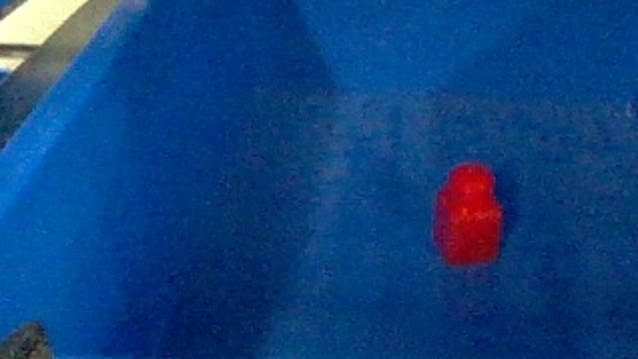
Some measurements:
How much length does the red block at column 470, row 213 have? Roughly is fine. about 6 centimetres
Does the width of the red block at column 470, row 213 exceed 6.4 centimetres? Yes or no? no
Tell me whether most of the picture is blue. Yes, most of the picture is blue.
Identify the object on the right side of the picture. It is a small red block-like object with a rounded knob on top.
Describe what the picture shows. A small red block-like object with a rounded knob sits on a blue surface that looks like the inside of a bin.
